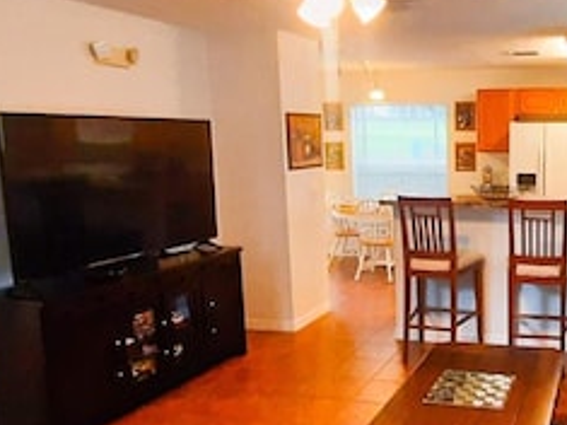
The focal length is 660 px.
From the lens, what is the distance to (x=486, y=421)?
7.40 feet

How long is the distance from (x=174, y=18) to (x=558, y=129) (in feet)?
12.2

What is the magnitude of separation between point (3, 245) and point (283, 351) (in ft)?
5.88

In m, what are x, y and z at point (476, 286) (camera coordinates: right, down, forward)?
(1.32, 0.51, 4.34)

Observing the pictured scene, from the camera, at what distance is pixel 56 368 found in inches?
137

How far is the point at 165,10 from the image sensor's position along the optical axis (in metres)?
4.38

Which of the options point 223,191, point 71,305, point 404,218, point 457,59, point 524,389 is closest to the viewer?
point 524,389

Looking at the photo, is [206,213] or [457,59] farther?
[457,59]

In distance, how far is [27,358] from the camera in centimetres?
353

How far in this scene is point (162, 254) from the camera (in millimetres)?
4431

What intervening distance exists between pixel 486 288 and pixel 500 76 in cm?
354

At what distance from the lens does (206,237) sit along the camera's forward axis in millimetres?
4594

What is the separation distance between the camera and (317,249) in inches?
218

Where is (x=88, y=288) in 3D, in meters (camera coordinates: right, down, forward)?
(-0.92, 0.39, 3.67)

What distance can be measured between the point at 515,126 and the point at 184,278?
12.5 feet

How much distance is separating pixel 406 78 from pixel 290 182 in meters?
3.18

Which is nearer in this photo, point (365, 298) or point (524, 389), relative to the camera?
point (524, 389)

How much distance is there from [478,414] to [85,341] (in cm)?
209

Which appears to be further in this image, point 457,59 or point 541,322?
point 457,59

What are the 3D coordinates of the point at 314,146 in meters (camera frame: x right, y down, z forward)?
(0.29, -0.53, 5.44)

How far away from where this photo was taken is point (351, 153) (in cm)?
814

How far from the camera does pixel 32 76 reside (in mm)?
4016

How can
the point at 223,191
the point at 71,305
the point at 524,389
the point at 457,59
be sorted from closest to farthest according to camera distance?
the point at 524,389
the point at 71,305
the point at 223,191
the point at 457,59
